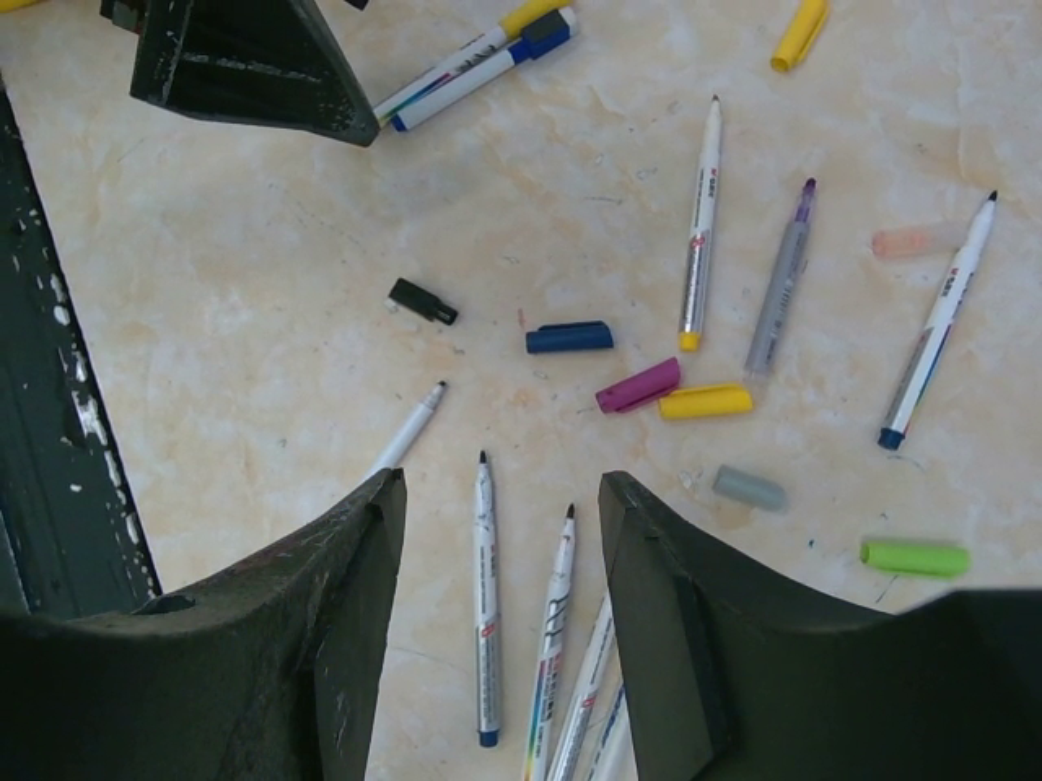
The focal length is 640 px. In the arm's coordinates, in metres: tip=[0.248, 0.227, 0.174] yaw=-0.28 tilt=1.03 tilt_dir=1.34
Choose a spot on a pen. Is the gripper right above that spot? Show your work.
Pen: pixel (967, 259)
Where the gripper would land: (534, 489)
Offset right in the picture ~ 0.203 m
Offset up in the picture ~ 0.105 m
Picture right, in the arm's axes = (cos(yaw), sin(yaw)) = (cos(-0.28), sin(-0.28)) = (0.961, -0.276)
Picture up, in the arm's axes = (-sin(yaw), cos(yaw)) = (0.276, 0.961)
Move = offset right * picture right + offset up * picture up = 0.203 * (0.961, -0.276) + 0.105 * (0.276, 0.961) = (0.224, 0.045) m
Target = tip + move = (0.248, 0.227) + (0.224, 0.045) = (0.472, 0.272) m
Length of the move = sqrt(0.224**2 + 0.045**2) = 0.228 m
Lined up (within 0.02 m)? 0.228 >= 0.02, so no
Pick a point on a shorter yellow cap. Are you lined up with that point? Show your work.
Shorter yellow cap: pixel (713, 399)
Where the gripper would land: (534, 489)
Offset right in the picture ~ 0.084 m
Offset up in the picture ~ 0.041 m
Picture right, in the arm's axes = (cos(yaw), sin(yaw)) = (cos(-0.28), sin(-0.28)) = (0.961, -0.276)
Picture up, in the arm's axes = (-sin(yaw), cos(yaw)) = (0.276, 0.961)
Move = offset right * picture right + offset up * picture up = 0.084 * (0.961, -0.276) + 0.041 * (0.276, 0.961) = (0.092, 0.016) m
Target = tip + move = (0.248, 0.227) + (0.092, 0.016) = (0.340, 0.243) m
Length of the move = sqrt(0.092**2 + 0.016**2) = 0.093 m
Lined up (within 0.02 m)? 0.093 >= 0.02, so no
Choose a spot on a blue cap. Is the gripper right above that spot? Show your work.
Blue cap: pixel (562, 337)
Where the gripper would land: (534, 489)
Offset right in the picture ~ 0.014 m
Offset up in the picture ~ 0.072 m
Picture right, in the arm's axes = (cos(yaw), sin(yaw)) = (cos(-0.28), sin(-0.28)) = (0.961, -0.276)
Picture up, in the arm's axes = (-sin(yaw), cos(yaw)) = (0.276, 0.961)
Move = offset right * picture right + offset up * picture up = 0.014 * (0.961, -0.276) + 0.072 * (0.276, 0.961) = (0.033, 0.065) m
Target = tip + move = (0.248, 0.227) + (0.033, 0.065) = (0.281, 0.292) m
Length of the move = sqrt(0.033**2 + 0.065**2) = 0.073 m
Lined up (within 0.02 m)? 0.073 >= 0.02, so no
